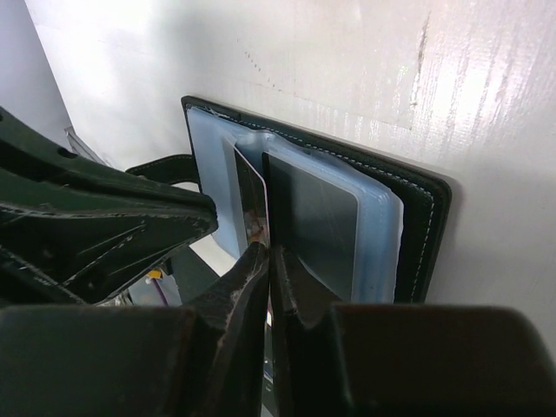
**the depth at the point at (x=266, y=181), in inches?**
5.9 inches or so.

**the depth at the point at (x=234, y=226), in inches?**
7.6 inches or so.

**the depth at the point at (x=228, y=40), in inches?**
5.9 inches or so.

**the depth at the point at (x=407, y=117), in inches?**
3.9 inches or so.

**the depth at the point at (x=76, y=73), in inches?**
15.4 inches or so.

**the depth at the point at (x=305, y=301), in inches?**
3.1 inches or so.

